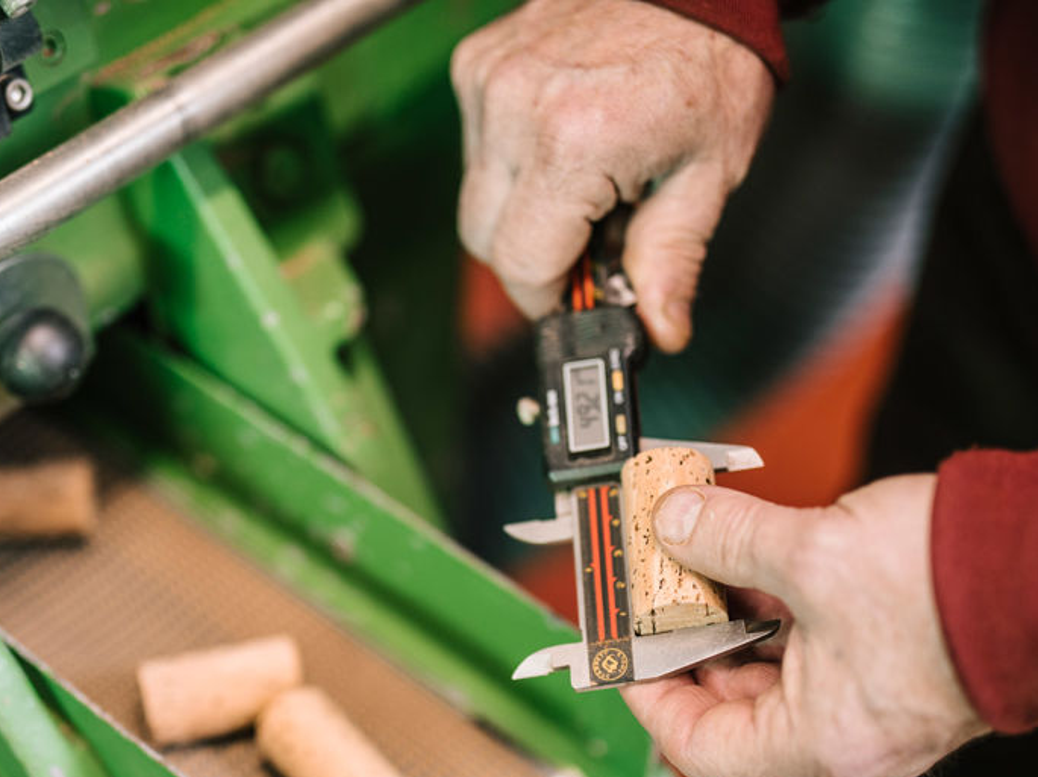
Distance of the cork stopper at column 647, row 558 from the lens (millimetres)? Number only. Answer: 524
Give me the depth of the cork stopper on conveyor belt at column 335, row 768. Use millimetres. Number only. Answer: 566
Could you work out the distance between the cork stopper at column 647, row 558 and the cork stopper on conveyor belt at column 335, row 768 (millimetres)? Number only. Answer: 105
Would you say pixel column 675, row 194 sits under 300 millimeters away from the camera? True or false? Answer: False
